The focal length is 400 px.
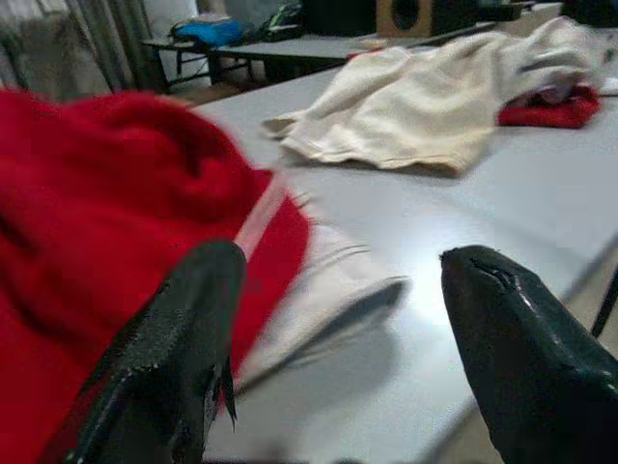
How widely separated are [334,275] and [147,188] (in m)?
0.114

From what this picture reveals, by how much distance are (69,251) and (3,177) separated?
45mm

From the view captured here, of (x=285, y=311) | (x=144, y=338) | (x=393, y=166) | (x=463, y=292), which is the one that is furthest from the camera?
(x=393, y=166)

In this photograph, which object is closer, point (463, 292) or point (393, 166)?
point (463, 292)

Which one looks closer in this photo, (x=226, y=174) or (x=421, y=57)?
(x=226, y=174)

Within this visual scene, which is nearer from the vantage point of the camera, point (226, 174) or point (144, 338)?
point (144, 338)

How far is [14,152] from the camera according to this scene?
18.1 cm

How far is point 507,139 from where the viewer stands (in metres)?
0.452

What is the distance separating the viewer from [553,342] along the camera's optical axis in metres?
0.061

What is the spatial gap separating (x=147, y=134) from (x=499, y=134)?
40.7 centimetres

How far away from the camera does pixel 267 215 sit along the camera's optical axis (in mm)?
226

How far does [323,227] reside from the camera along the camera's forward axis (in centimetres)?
26.7

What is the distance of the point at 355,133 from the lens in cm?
46.1

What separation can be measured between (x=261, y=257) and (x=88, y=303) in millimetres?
84

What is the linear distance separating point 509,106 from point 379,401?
457 mm

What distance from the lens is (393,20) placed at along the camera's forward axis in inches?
46.10

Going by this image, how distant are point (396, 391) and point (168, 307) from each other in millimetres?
166

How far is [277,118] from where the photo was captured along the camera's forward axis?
0.547 metres

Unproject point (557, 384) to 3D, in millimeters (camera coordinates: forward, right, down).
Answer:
(59, 37, 22)

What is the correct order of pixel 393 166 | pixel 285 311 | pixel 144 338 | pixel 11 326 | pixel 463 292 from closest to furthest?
1. pixel 144 338
2. pixel 463 292
3. pixel 11 326
4. pixel 285 311
5. pixel 393 166

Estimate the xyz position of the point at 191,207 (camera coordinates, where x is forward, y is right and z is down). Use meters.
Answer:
(0.223, -0.068, -0.016)

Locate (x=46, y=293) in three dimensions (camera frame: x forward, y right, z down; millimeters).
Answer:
(160, -109, 24)

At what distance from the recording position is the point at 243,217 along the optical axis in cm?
22.5
